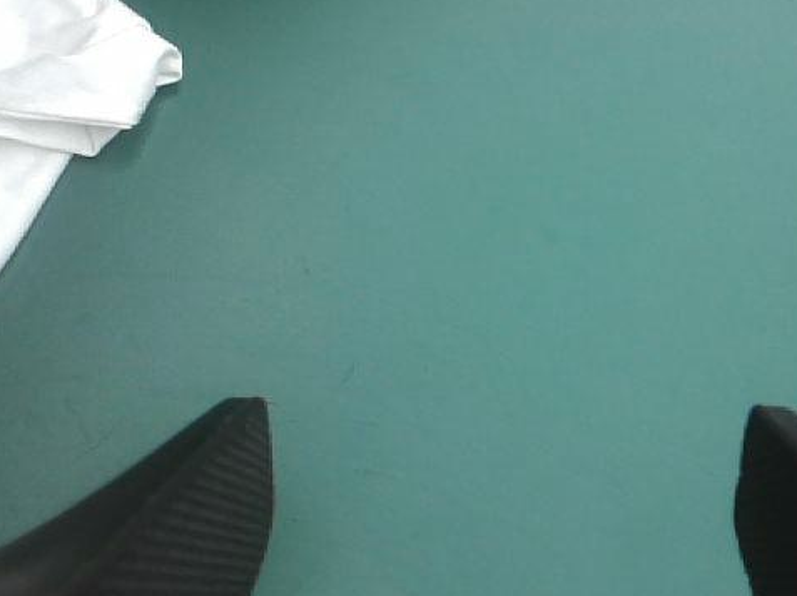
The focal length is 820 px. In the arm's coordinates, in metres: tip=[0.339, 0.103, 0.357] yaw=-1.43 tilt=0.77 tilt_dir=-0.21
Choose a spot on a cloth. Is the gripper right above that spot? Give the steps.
Cloth: at (67, 65)
Spot straight below the gripper: (296, 515)
Gap right in the picture ≈ -0.119 m
Gap up in the picture ≈ 0.180 m
Picture right, in the arm's axes = (cos(yaw), sin(yaw)) = (cos(-1.43), sin(-1.43)) = (0.140, -0.990)
Picture up, in the arm's axes = (-sin(yaw), cos(yaw)) = (0.990, 0.140)
Move = gap right × picture right + gap up × picture up = -0.119 × (0.140, -0.990) + 0.180 × (0.990, 0.140) = (0.162, 0.143) m
New position = tip + move = (0.339, 0.103) + (0.162, 0.143) = (0.501, 0.246) m
Length of the move = √(0.162² + 0.143²) = 0.216 m
Lined up (within 0.02 m)? 0.216 ≥ 0.02, so no
